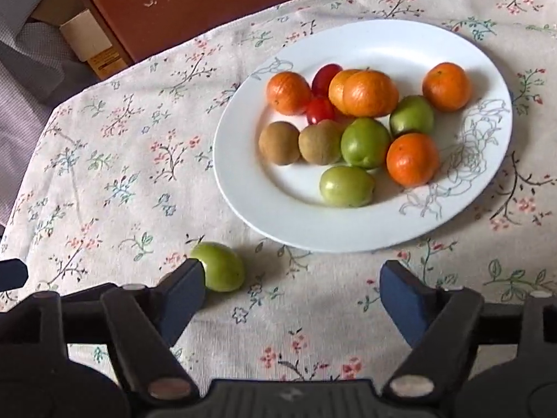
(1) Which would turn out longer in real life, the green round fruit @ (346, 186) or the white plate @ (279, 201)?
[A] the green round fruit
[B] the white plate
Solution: [B] the white plate
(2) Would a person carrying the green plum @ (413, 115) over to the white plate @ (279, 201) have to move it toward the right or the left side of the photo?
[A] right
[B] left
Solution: [B] left
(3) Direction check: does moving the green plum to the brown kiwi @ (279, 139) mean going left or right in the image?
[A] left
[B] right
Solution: [A] left
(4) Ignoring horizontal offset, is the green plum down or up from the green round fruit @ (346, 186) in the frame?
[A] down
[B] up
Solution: [B] up
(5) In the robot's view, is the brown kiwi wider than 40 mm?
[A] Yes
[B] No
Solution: [B] No
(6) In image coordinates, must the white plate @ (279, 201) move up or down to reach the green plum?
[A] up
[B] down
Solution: [A] up
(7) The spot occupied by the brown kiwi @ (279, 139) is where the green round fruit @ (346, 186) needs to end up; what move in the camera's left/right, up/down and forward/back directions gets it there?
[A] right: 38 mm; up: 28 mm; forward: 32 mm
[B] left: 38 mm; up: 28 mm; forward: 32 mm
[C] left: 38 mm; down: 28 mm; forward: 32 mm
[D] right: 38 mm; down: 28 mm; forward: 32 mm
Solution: [B] left: 38 mm; up: 28 mm; forward: 32 mm
